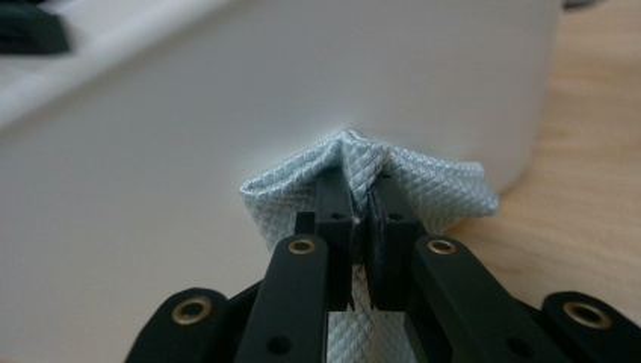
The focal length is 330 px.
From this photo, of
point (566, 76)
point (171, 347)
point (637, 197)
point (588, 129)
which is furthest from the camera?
point (566, 76)

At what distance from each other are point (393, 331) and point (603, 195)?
0.444ft

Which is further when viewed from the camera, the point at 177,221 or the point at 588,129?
the point at 588,129

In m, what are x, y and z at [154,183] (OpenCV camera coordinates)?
(-0.046, 0.001, 0.092)

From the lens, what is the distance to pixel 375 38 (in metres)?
0.09

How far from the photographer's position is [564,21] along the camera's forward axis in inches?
9.64

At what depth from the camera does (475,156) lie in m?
0.14

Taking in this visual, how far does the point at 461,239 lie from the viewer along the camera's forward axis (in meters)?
0.17

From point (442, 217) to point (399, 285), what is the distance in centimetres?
5.2

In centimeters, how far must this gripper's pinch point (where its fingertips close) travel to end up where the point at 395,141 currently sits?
2.7

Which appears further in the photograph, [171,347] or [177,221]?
[177,221]

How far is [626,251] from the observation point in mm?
138

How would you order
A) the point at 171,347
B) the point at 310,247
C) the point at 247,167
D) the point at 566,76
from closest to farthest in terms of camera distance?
the point at 171,347 < the point at 310,247 < the point at 247,167 < the point at 566,76

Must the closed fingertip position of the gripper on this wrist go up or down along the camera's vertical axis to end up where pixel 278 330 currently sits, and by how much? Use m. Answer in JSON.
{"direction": "down", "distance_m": 0.017}

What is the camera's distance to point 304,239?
0.245 ft

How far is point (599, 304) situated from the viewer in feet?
0.19

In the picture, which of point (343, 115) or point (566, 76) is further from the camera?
point (566, 76)

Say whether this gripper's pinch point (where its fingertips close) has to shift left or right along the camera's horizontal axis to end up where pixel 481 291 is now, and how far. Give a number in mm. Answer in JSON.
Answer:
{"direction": "right", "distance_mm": 20}

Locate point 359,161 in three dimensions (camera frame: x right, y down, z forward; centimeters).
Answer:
(1.1, -0.6, 9.6)

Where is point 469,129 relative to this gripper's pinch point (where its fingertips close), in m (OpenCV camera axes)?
(0.050, -0.027, 0.017)

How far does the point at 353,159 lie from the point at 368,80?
0.076 ft

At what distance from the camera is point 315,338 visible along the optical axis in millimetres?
50

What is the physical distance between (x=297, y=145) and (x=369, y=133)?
0.084 ft

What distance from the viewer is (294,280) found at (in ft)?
0.20

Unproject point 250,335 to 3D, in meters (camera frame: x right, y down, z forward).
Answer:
(-0.011, 0.023, 0.050)

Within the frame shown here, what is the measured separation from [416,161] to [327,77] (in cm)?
4.2

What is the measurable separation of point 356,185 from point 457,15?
2.25 inches
